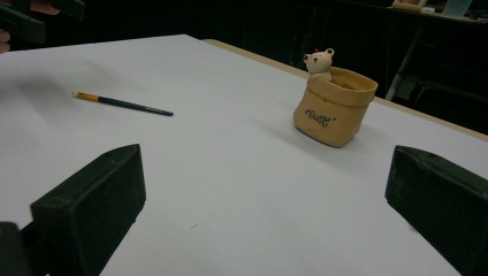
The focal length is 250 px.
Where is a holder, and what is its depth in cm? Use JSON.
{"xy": [333, 108], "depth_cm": 28.3}
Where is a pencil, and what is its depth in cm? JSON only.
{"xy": [123, 104], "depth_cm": 33.9}
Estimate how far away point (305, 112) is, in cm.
31.0
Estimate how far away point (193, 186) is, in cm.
23.4
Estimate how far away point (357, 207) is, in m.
0.23
